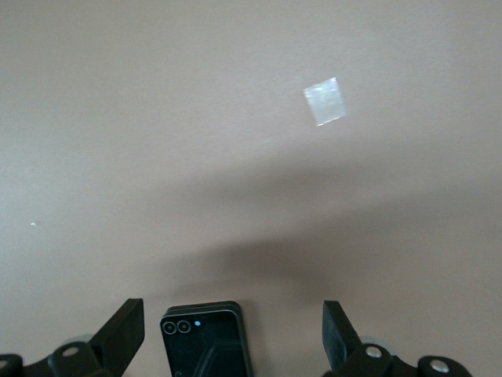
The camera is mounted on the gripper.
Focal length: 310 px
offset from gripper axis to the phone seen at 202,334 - 3.4 centimetres to the left, then 7.0 centimetres down.
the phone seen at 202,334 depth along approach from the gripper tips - 9.4 centimetres.
